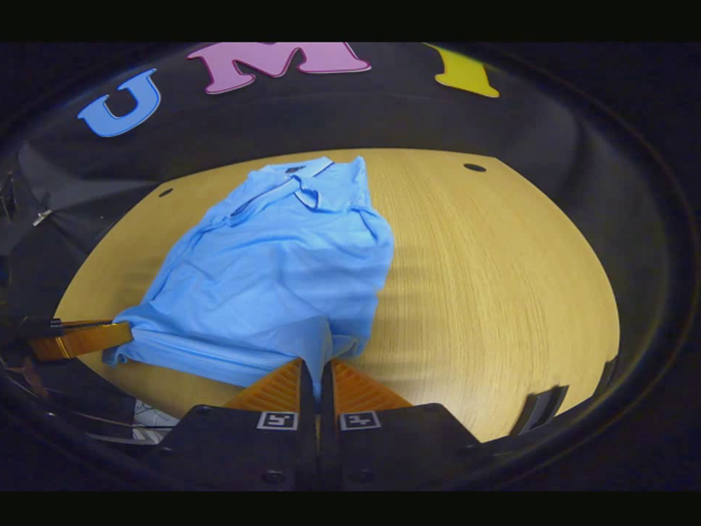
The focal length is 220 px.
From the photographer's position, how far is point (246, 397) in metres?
0.08

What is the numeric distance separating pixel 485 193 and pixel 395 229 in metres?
0.29

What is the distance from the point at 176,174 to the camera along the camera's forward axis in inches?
21.55

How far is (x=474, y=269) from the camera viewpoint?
0.841 feet

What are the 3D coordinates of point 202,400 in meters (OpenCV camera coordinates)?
(-0.136, 0.150, 0.133)

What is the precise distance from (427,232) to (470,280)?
0.332 ft

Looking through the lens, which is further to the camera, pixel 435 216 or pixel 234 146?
pixel 234 146

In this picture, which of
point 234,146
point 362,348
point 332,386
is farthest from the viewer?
point 234,146

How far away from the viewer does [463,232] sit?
30.6 centimetres

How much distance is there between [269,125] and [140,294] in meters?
0.55

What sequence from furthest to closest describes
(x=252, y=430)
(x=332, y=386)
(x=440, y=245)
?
(x=440, y=245)
(x=332, y=386)
(x=252, y=430)

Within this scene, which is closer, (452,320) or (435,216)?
(452,320)

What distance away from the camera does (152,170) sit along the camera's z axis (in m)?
0.46

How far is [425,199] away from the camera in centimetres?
36.5

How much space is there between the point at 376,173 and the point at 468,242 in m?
0.26

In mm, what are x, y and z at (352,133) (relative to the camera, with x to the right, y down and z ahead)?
(25, -407, 504)

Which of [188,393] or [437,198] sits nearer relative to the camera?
[188,393]

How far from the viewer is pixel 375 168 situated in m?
0.46

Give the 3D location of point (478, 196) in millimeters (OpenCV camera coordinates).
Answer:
(281, -165, 384)

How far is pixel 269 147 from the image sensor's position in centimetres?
53.8

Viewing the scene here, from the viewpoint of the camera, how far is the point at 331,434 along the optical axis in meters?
0.06

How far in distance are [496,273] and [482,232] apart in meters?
0.09

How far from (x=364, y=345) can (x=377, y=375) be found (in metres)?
0.04
